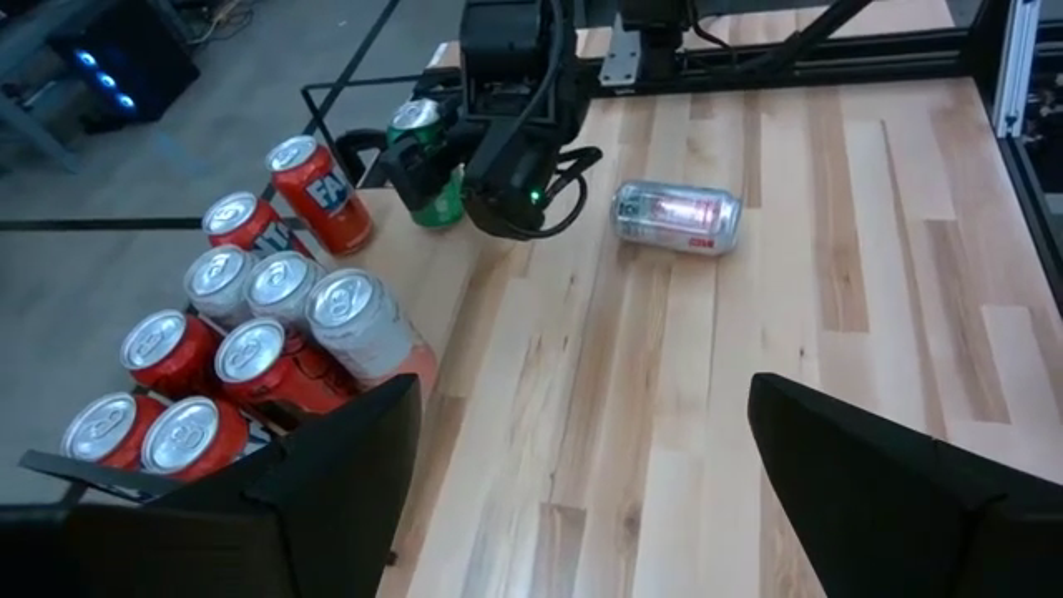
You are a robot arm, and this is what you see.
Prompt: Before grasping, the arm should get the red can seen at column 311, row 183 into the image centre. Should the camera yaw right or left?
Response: left

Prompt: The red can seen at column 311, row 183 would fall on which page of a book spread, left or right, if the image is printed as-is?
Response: left

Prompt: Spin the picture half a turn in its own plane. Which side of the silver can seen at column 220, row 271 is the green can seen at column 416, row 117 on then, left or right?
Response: left

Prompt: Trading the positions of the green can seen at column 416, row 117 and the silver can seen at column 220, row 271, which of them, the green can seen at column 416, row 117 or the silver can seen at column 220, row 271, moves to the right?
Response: the silver can

